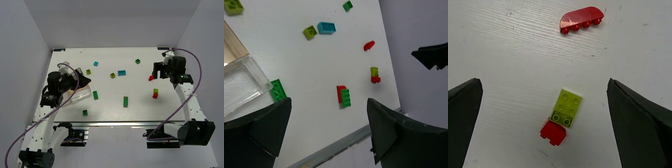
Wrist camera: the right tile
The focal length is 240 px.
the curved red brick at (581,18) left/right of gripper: right
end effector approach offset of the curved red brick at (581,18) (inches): 6.7
